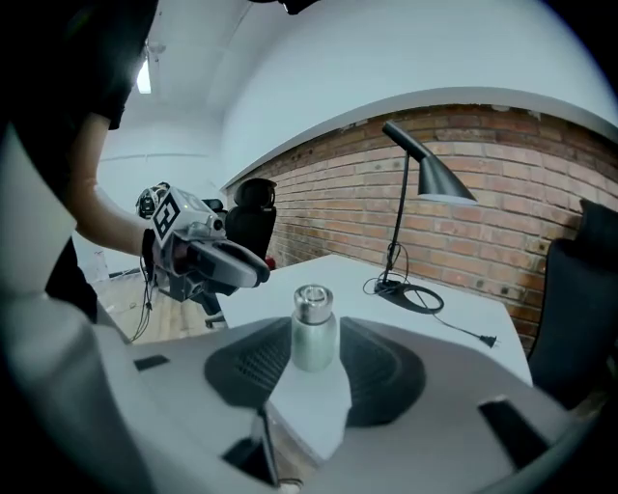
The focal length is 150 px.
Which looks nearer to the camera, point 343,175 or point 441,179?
point 441,179

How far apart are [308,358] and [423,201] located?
2.033 feet

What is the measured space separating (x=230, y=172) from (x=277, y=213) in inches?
51.62

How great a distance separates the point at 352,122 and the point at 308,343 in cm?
84.5

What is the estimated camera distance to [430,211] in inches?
18.18

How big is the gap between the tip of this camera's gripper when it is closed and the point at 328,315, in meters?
0.082

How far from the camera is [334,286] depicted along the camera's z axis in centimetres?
46.7

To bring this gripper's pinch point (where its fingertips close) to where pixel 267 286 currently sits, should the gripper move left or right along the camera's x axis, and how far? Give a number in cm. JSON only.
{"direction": "left", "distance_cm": 14.0}

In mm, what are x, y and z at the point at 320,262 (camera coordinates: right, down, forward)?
(31, 83, 678)

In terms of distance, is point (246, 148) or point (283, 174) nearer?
point (283, 174)

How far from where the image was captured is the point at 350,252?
0.752 metres

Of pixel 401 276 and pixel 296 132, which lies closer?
pixel 401 276

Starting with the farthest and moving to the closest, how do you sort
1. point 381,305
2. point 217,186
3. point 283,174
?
point 217,186 → point 283,174 → point 381,305

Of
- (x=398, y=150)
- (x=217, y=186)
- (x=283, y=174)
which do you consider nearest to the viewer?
(x=398, y=150)

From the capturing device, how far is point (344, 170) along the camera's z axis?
2.328ft

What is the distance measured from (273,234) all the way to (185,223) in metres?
1.182

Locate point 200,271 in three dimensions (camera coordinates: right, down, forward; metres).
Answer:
(-0.140, 0.033, 0.153)

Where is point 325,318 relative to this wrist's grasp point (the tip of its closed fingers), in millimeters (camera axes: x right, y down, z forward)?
(22, 40, 66)

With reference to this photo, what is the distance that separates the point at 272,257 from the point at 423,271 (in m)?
1.228

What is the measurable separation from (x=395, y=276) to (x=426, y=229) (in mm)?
223

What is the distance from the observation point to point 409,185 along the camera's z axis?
50.0 cm

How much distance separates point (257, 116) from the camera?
3.547 ft

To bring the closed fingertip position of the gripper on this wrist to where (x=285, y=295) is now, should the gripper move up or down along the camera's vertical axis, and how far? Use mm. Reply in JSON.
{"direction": "down", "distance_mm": 92}

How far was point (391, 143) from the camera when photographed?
514 millimetres

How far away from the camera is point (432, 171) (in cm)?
26.3

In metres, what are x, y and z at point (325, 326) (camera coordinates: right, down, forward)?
(0.016, 0.103, 0.171)

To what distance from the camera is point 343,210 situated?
2.468 feet
